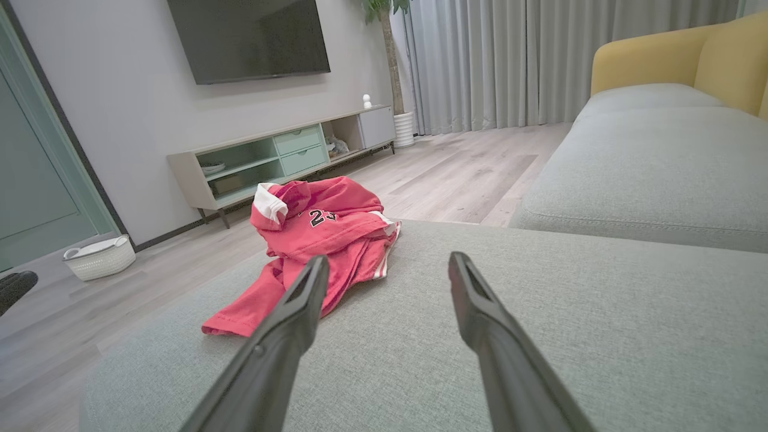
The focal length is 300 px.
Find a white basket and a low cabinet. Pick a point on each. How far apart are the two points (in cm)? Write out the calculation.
White basket: pixel (99, 258), depth ≈ 152.5 cm
Low cabinet: pixel (282, 156), depth ≈ 215.5 cm
Difference in the image plane ≈ 105.1 cm
Depth difference = 215.5 - 152.5 = 63.0 cm
Straight-line distance = √(difference in the image plane² + depth difference²) = √(105.1² + 63.0²) = 122.5 cm
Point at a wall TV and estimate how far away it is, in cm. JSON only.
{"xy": [252, 36], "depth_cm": 211.5}
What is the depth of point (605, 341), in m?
0.215
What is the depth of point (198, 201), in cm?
193.4
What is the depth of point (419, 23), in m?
3.476
